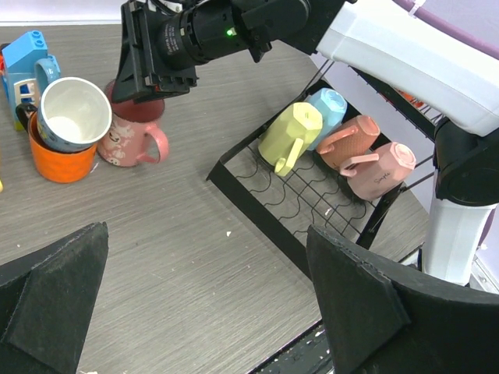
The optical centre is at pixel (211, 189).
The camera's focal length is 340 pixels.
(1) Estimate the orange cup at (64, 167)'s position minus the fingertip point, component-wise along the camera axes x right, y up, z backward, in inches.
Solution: (-7.8, 1.9, -12.2)
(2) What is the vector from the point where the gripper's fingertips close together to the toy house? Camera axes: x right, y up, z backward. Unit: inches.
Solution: (-9.5, 6.6, -11.2)
